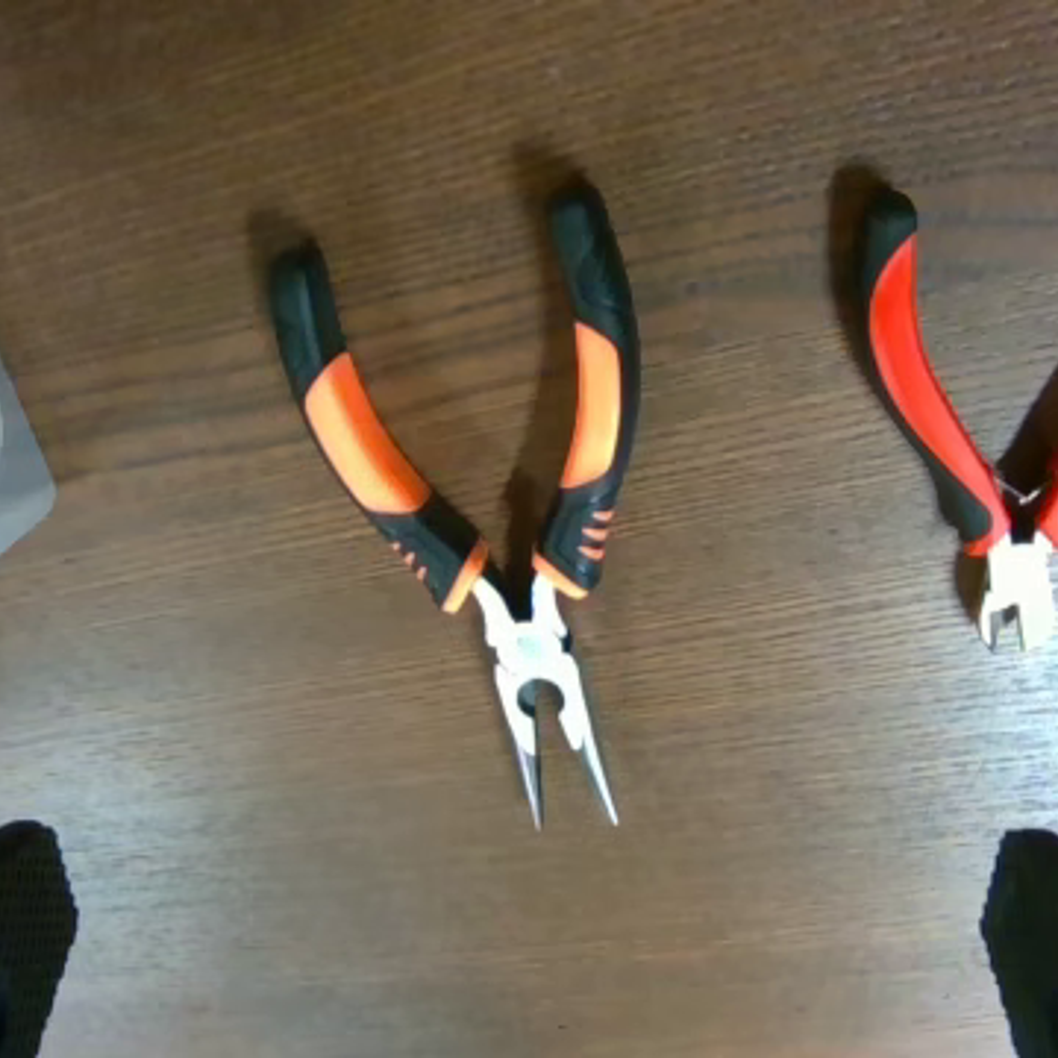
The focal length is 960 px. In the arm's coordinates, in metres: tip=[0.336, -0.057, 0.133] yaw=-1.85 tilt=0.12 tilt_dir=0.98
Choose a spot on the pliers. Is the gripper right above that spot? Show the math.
Pliers: pixel (439, 545)
Where the gripper would land: (593, 467)
Error right in the image ≈ -0.036 m
Error up in the image ≈ -0.021 m
Image right, in the arm's axes = (cos(yaw), sin(yaw)) = (cos(-1.85), sin(-1.85)) = (-0.276, -0.961)
Image up, in the arm's axes = (-sin(yaw), cos(yaw)) = (0.961, -0.276)
Move = error right × image right + error up × image up = -0.036 × (-0.276, -0.961) + (-0.021) × (0.961, -0.276) = (-0.010, 0.040) m
Goal = tip + move = (0.336, -0.057) + (-0.010, 0.040) = (0.326, -0.017) m
Distance to move = √((-0.010)² + 0.040²) = 0.041 m
Lined up (within 0.02 m)? 0.041 ≥ 0.02, so no
